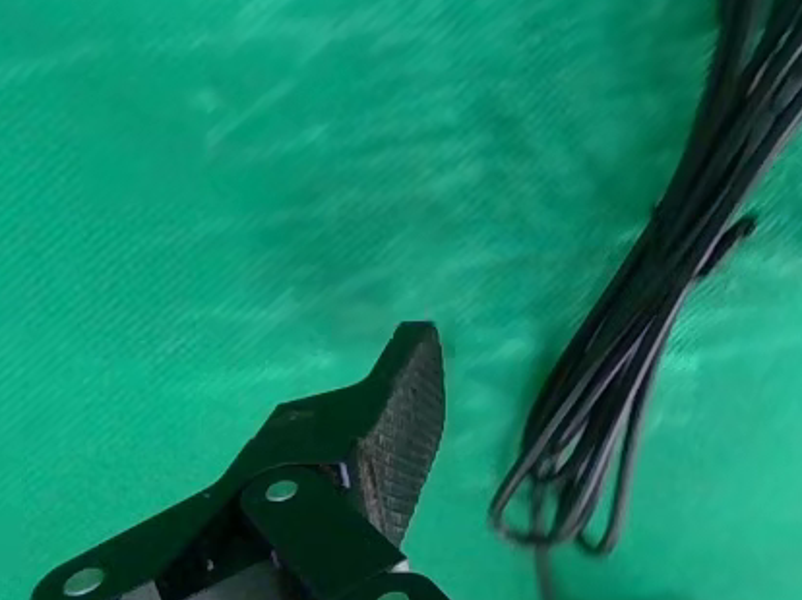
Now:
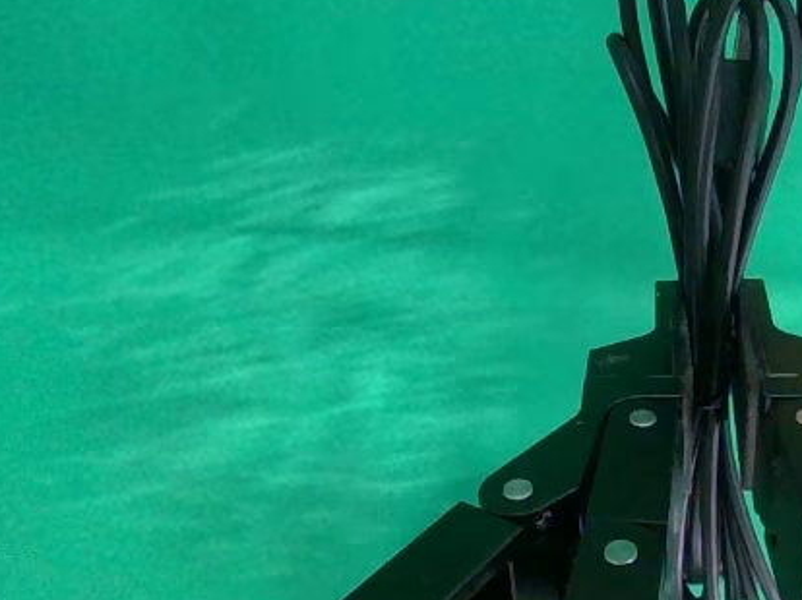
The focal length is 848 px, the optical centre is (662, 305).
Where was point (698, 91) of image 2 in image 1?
moved
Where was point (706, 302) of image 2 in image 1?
moved
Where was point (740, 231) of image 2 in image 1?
moved
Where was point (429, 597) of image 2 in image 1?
on the gripper
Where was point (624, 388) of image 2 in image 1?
on the gripper
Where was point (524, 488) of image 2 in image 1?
on the gripper
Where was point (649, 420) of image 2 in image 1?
on the gripper
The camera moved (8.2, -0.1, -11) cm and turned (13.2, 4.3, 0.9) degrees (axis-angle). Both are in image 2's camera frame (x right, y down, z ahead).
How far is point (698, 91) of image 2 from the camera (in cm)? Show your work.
Same point in image 1: it moved, so can't triangulate
Depth by eye ≈ 13.6 cm
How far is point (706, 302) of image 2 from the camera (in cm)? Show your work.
Same point in image 1: it moved, so can't triangulate
Depth by eye ≈ 14.2 cm
